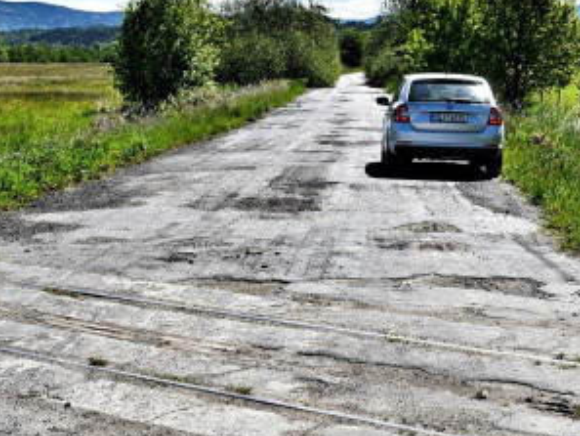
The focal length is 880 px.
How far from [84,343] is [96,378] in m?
0.75

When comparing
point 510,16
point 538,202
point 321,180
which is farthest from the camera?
point 510,16

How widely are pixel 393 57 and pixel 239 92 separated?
123 feet

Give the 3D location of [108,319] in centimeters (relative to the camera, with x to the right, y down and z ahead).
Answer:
(-140, 78, 671)

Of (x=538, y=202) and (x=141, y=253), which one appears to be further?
(x=538, y=202)

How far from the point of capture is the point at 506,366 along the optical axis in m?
5.72

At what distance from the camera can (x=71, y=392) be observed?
5.21 meters

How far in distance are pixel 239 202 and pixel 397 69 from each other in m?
57.1

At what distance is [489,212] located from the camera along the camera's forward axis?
38.9ft

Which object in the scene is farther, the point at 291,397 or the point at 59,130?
the point at 59,130

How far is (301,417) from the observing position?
4862 millimetres

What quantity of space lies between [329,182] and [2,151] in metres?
5.96

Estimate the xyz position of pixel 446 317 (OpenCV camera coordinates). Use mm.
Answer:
(1233, 786, 6868)

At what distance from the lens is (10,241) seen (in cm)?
974

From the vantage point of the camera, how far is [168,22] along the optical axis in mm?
28306

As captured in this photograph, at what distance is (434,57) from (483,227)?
27.3 meters

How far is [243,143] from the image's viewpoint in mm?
22125

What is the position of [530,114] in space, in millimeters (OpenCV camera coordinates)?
(7048, -3029, 25789)

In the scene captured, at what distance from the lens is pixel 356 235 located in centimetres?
1016

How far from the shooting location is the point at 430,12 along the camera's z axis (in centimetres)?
4139

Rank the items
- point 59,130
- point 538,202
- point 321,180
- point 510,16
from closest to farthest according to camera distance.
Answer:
point 538,202
point 321,180
point 59,130
point 510,16

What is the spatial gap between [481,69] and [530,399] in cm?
2810

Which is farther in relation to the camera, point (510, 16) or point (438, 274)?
point (510, 16)
